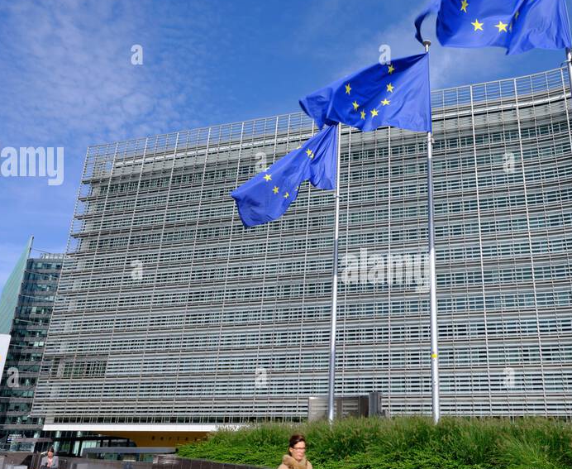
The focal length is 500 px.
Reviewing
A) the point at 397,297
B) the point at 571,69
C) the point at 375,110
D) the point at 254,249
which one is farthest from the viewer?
the point at 254,249

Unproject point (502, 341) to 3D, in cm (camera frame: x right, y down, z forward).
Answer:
(1623, 790, 3477)

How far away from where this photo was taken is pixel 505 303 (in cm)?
3576

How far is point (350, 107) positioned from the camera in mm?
13002

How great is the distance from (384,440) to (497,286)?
105 ft

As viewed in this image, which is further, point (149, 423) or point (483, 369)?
point (149, 423)

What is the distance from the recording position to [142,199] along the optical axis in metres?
57.7

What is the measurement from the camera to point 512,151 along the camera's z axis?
134 feet

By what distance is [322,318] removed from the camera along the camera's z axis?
4190 cm

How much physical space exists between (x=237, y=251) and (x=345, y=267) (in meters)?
11.2

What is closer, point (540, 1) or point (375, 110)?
point (540, 1)

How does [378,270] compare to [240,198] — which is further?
[378,270]

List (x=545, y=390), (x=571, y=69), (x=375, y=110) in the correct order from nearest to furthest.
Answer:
(x=571, y=69), (x=375, y=110), (x=545, y=390)

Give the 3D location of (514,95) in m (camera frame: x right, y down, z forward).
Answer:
(19.94, -12.12, 42.73)

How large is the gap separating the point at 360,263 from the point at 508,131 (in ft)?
55.7

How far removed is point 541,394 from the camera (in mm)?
31865

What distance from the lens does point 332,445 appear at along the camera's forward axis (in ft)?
30.2

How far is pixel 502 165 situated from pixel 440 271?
10.7 metres

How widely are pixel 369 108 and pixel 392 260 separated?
3035cm

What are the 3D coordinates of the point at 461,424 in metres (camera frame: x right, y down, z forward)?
(2.70, 2.93, 7.09)

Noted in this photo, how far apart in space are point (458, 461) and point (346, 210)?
4011 cm

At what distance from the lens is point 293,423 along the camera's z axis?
12.8 metres

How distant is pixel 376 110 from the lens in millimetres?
12718
